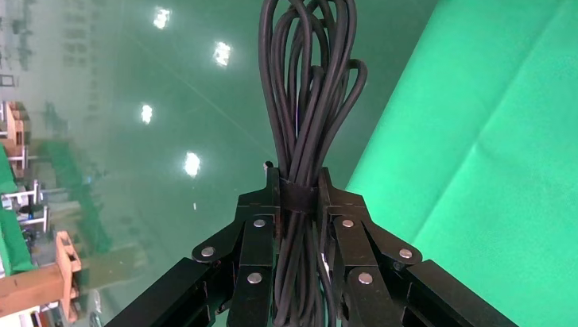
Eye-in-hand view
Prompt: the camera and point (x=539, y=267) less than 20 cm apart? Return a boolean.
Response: false

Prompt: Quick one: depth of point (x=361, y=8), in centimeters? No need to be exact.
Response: 45 cm

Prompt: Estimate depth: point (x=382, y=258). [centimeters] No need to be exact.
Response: 11 cm

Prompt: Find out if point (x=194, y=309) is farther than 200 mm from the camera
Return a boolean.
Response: false

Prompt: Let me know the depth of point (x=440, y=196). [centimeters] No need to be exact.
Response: 42 cm

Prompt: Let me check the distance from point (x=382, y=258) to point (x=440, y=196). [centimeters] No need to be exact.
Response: 35 cm

